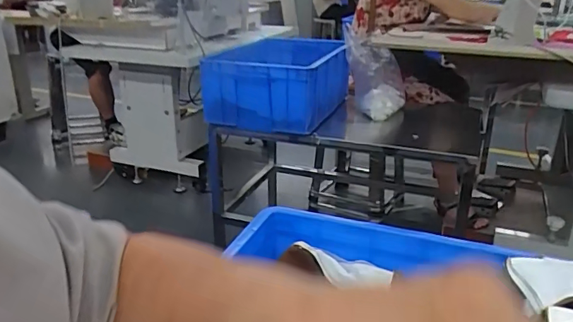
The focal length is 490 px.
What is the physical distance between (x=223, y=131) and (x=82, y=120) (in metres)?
1.340

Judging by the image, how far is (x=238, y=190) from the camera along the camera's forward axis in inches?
87.10

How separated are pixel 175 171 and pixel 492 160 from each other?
173.8 cm

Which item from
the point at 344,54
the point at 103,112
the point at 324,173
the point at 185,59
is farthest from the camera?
the point at 103,112

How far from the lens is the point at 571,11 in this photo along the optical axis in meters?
1.538

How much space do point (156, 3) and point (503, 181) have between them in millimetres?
1712

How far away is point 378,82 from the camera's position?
5.292 feet

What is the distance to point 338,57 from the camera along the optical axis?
1525 mm

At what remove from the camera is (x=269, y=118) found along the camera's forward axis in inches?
53.07

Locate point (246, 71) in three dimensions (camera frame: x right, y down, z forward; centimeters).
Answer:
(-10.6, -23.7, 130.1)

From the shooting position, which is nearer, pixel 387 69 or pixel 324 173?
pixel 387 69

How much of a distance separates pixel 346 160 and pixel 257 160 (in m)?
0.550

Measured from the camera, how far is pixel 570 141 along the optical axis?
212.4cm

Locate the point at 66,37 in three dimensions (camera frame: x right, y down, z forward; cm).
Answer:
(-83.0, -46.6, 185.1)

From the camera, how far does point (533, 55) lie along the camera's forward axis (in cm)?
123.0

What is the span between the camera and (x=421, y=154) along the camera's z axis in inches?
52.08

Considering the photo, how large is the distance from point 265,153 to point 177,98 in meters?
0.707

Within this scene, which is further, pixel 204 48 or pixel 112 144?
pixel 112 144

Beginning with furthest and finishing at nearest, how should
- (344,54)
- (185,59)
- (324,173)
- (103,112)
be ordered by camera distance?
1. (103,112)
2. (324,173)
3. (185,59)
4. (344,54)

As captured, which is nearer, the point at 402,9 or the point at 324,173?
the point at 402,9

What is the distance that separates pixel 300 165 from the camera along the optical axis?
1896 millimetres

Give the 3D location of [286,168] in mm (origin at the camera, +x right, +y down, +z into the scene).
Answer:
(-1, 29, 1975)

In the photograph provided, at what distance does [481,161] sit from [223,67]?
1.711 m
